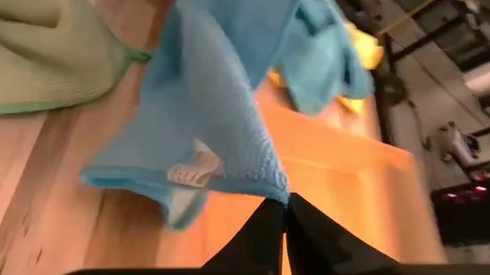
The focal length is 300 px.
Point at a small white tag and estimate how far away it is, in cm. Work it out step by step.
Pixel: (192, 175)
Edges: (183, 183), (211, 150)
Apparent size = sqrt((211 - 183)^2 + (183 - 150)^2) = 43 px
Physical size ≈ 1.8 cm
Distance from the camera = focal length * physical size / apparent size = 300 * 1.8 / 43 = 12.6 cm
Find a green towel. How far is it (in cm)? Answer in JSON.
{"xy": [45, 59], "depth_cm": 19.4}
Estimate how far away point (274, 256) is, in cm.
6.3
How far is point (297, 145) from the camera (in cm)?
29.8
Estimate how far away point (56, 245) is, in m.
0.169
